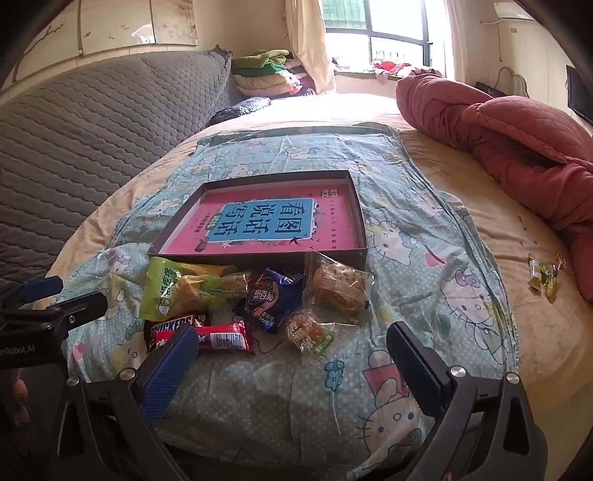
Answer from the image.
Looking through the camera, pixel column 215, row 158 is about 0.62m away.
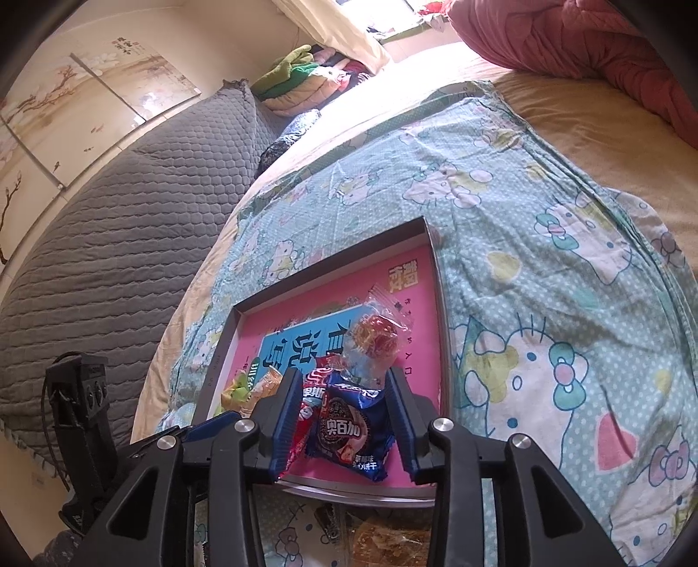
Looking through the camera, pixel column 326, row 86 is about 1.27m away.
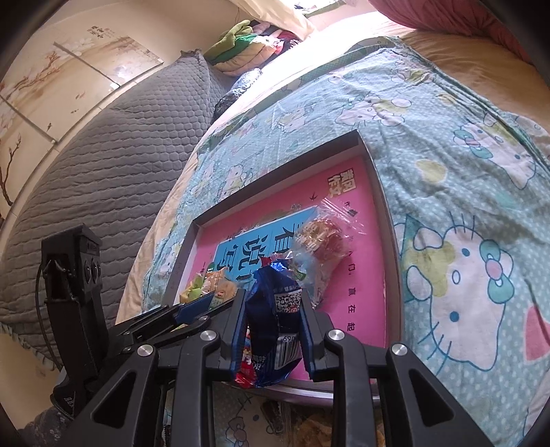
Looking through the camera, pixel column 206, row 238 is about 0.34m away.
